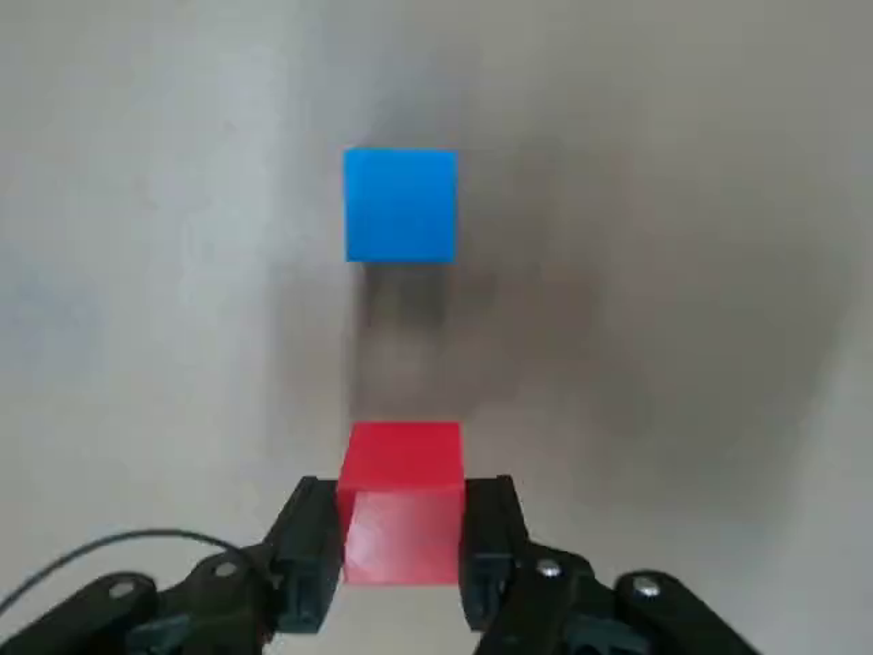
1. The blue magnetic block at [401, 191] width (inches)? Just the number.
1.4
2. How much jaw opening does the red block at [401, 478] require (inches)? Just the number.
1.2
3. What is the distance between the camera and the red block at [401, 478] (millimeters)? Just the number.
132
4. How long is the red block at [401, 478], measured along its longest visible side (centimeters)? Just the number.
4.3
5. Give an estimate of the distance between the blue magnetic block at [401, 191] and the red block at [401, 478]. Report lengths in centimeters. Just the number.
8.9
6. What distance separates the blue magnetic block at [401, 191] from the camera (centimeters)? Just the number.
16.8
